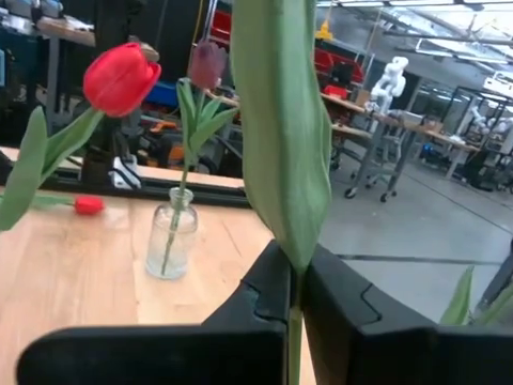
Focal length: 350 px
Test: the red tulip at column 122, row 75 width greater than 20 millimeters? Yes
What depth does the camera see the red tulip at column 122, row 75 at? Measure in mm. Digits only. 203
